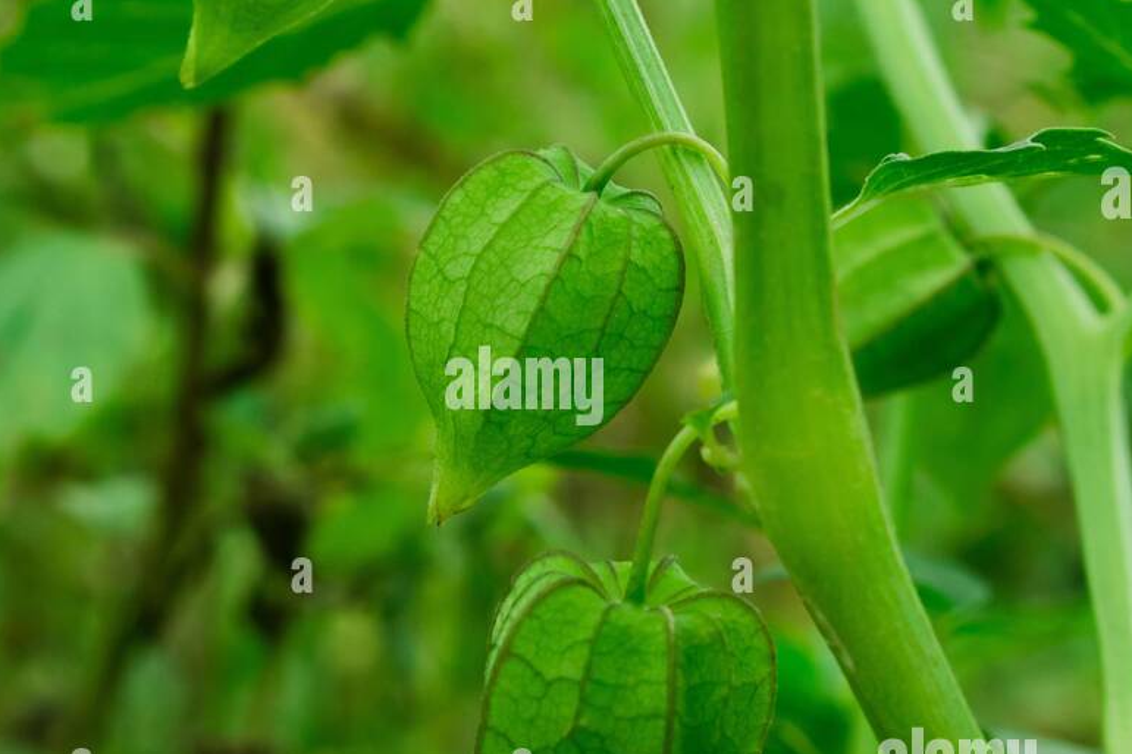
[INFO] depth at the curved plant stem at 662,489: 20 cm
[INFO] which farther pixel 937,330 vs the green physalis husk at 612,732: pixel 937,330
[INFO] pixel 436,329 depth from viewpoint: 21 cm
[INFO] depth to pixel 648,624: 20 cm
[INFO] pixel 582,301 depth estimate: 20 cm
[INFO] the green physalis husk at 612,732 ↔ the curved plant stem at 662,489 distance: 2 cm
